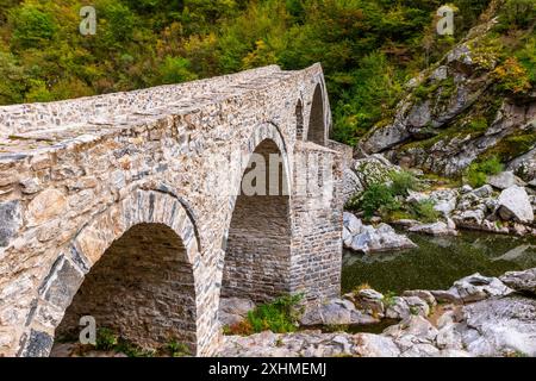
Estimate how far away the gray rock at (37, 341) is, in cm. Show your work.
Edges: (43, 331), (34, 357)
Real span ≈ 15.5 cm
Span in pixels = sqrt((43 - 34)^2 + (357 - 331)^2) = 28 px
Focal length ≈ 470 px
Distance = focal length * real span / span in pixels = 470 * 15.5 / 28 = 260.2 cm
